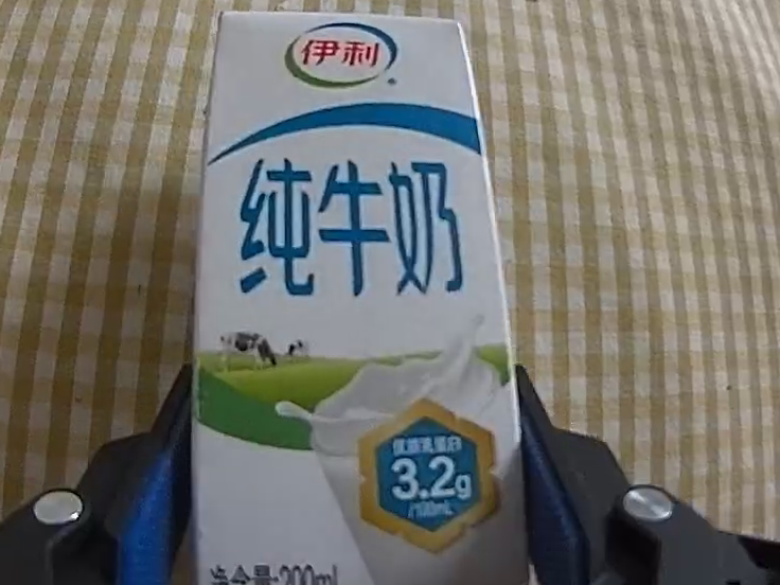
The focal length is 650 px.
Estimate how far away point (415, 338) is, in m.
0.102
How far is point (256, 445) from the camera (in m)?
0.093
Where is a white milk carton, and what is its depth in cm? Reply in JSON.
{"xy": [356, 401], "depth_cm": 9.7}
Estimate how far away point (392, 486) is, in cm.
9.2
